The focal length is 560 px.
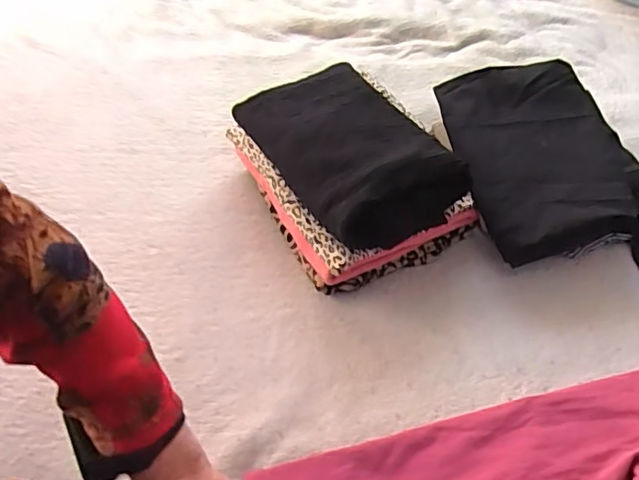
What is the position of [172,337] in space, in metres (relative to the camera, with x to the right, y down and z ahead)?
(-0.150, 0.099, 0.599)

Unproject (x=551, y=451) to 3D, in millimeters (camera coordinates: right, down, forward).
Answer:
(214, 195, 505)

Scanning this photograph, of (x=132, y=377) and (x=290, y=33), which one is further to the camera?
(x=290, y=33)

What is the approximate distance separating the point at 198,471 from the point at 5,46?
28.23 inches

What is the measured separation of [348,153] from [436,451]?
0.301m

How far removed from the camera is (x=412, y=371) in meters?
0.568

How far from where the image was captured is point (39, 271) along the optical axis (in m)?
0.371

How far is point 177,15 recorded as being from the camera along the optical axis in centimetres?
92.1

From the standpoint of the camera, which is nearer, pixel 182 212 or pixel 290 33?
pixel 182 212

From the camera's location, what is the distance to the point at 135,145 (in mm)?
755

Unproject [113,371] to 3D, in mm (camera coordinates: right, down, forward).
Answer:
(-144, 93, 417)

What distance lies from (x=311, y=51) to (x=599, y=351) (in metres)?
0.599

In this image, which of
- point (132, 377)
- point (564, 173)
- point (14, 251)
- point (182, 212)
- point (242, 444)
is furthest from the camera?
point (182, 212)

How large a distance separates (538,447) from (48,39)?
0.866 metres

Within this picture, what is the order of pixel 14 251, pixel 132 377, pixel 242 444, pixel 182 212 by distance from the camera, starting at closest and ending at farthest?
1. pixel 14 251
2. pixel 132 377
3. pixel 242 444
4. pixel 182 212

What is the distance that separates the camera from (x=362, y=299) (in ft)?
2.032

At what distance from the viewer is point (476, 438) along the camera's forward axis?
1.693 ft

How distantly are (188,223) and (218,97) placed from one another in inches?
8.54

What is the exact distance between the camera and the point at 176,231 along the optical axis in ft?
2.226

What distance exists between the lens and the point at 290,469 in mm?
522

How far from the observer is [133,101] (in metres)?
0.795

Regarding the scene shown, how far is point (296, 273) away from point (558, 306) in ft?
0.965

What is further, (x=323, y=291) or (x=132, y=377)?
(x=323, y=291)
